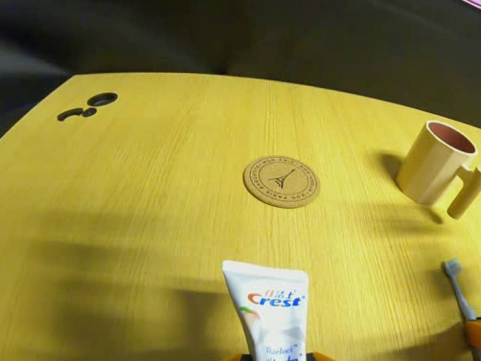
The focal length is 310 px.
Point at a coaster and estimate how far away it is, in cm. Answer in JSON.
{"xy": [279, 180], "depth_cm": 36.0}
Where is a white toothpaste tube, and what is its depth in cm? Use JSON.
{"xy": [266, 287], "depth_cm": 13.6}
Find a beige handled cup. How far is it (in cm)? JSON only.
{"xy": [441, 156], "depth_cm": 32.0}
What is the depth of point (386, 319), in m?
0.27
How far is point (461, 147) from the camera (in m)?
0.34
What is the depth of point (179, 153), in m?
0.36
